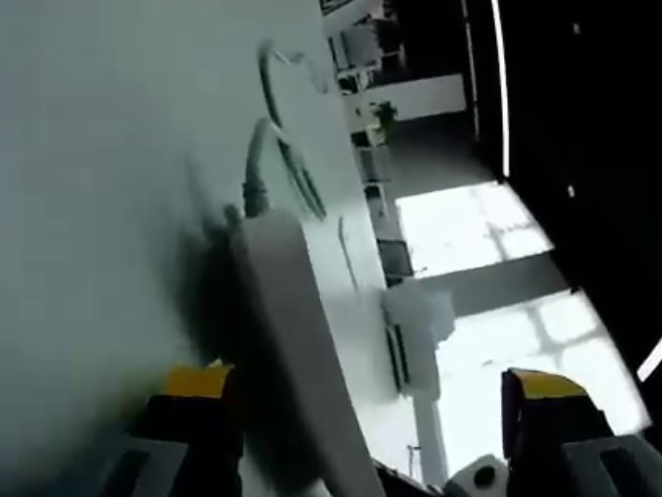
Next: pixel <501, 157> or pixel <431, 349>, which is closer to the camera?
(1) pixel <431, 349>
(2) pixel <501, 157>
1

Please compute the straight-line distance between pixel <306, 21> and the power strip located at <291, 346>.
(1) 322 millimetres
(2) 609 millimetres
2

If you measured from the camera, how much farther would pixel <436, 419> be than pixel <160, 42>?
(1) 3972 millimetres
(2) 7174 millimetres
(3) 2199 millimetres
3

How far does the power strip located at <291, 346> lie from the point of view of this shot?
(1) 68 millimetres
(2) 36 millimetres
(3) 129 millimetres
3

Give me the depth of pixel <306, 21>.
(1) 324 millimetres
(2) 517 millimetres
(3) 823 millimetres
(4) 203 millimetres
2

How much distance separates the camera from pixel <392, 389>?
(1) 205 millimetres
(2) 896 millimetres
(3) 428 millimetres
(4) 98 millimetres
2

